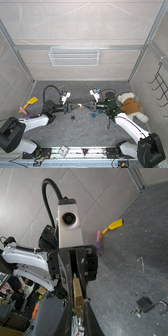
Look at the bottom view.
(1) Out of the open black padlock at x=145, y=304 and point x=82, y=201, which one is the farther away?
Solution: Point x=82, y=201 is deeper.
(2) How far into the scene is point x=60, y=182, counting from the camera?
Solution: Close to 58.4cm.
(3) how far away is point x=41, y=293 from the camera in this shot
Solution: About 89.7cm.
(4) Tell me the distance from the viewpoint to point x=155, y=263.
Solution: 33.5cm.
